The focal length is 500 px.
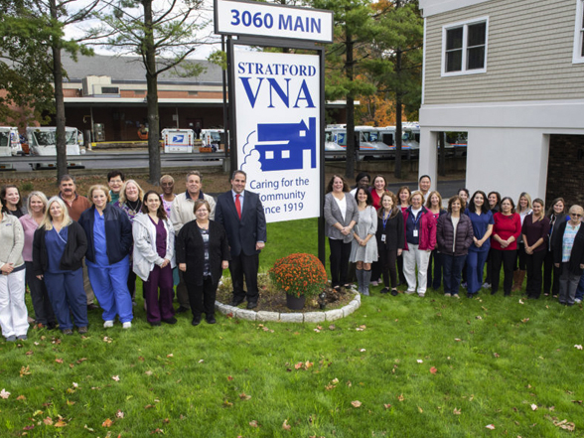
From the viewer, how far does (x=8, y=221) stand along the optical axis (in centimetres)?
587

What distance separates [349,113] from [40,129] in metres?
23.1

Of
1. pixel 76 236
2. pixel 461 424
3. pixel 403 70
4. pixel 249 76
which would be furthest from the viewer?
pixel 403 70

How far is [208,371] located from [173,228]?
204 centimetres

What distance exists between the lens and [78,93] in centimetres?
5597

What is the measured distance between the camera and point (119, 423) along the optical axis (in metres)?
4.40

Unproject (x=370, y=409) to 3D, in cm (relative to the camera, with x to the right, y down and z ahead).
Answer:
(74, 179, 471)

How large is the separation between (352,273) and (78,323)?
4368 mm

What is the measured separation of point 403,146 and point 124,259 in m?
32.8

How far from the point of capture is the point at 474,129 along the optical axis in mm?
14365

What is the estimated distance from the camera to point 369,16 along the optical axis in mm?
20636

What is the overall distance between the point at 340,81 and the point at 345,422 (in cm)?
1791

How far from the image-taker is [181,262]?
642cm

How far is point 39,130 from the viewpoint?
114ft

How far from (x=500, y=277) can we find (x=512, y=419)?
481 cm

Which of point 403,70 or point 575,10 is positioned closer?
point 575,10

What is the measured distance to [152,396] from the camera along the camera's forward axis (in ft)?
15.8

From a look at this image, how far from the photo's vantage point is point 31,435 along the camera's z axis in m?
4.20

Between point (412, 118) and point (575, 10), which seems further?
point (412, 118)

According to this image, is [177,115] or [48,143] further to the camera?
[177,115]

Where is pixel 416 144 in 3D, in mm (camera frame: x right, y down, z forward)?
(9060, -5420, 36589)

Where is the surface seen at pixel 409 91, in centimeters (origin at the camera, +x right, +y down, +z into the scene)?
(565, -611, 2415)

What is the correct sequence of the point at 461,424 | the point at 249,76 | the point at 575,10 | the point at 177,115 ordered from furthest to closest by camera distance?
1. the point at 177,115
2. the point at 575,10
3. the point at 249,76
4. the point at 461,424
